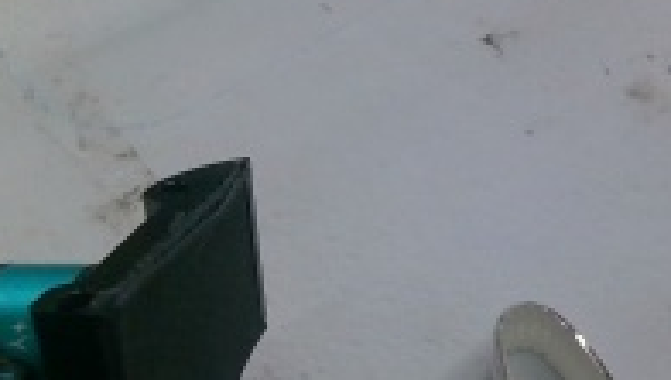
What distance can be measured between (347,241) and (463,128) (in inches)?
2.02

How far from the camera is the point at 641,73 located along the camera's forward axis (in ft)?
0.729

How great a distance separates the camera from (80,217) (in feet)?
0.677

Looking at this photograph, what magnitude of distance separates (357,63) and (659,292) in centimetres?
11.8

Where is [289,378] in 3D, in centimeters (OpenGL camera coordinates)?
(-0.9, -4.1, -16.7)

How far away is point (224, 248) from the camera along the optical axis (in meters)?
0.095

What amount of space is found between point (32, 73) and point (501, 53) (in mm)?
146

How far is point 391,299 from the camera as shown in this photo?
17.8 centimetres

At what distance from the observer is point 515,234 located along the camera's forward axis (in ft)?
0.612

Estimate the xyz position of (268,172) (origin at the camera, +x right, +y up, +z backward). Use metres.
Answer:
(-0.017, 0.005, -0.210)

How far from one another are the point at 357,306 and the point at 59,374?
0.354ft

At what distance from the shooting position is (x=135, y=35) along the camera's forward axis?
25.8 cm

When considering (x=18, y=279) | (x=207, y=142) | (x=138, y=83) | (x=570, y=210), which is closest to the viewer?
(x=18, y=279)

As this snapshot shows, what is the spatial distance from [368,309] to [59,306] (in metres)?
0.109

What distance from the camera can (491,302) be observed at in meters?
0.174

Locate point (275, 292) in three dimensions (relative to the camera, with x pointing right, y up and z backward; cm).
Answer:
(-1.3, -2.5, -18.3)

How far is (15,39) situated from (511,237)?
0.176 metres

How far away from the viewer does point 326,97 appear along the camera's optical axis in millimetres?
229

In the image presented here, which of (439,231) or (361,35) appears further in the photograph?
(361,35)

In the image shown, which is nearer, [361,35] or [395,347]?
[395,347]

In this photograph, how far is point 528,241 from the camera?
18.4 cm

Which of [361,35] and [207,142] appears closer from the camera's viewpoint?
[207,142]

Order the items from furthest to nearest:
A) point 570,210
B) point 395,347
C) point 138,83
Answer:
point 138,83 → point 570,210 → point 395,347
